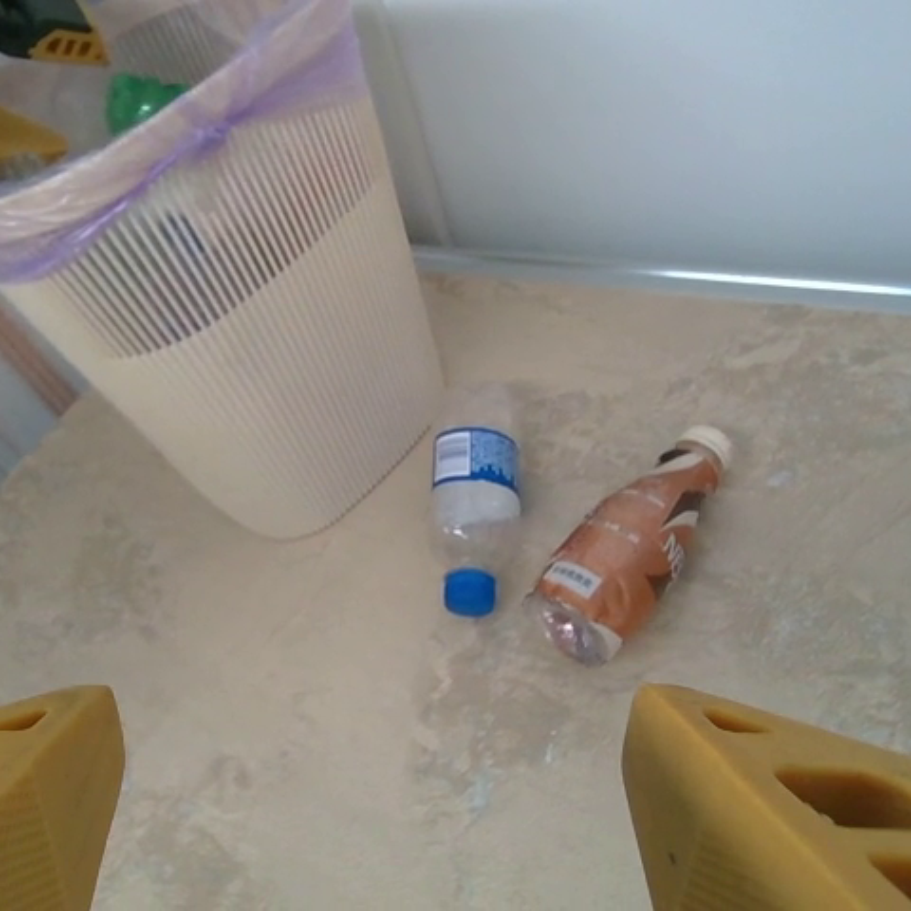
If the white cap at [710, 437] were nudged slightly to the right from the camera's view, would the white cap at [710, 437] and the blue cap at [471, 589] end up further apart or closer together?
further apart
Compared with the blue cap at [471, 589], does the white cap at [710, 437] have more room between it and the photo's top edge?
no
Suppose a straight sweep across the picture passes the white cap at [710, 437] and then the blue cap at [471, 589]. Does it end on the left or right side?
left
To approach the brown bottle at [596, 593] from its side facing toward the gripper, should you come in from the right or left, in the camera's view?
left
